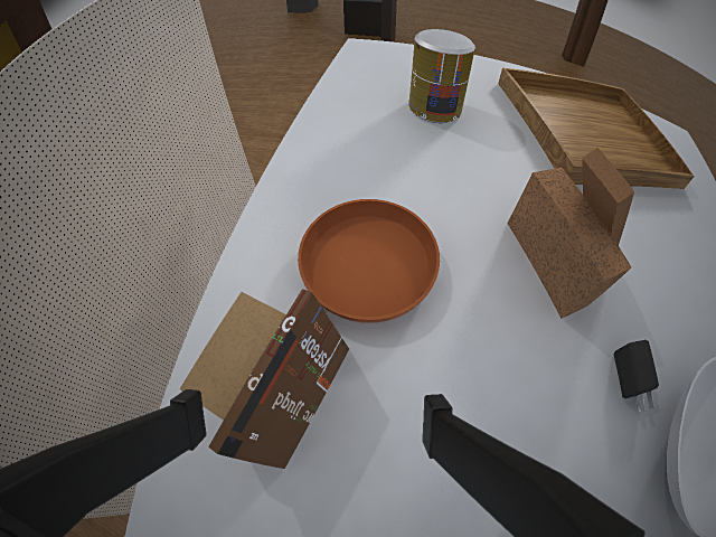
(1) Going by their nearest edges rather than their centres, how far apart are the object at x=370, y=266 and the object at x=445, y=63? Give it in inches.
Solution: 6.7
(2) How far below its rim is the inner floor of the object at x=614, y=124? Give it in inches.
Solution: 1.1
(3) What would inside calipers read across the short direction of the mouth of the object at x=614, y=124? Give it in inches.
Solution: 8.8
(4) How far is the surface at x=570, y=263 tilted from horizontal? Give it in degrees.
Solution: 90
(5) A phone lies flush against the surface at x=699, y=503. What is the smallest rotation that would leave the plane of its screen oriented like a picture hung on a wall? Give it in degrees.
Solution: 58
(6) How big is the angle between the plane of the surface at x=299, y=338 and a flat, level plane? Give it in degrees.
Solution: 76
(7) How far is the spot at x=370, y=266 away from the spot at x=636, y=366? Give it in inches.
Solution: 10.2
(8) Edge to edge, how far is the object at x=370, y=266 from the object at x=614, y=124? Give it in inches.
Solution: 8.2
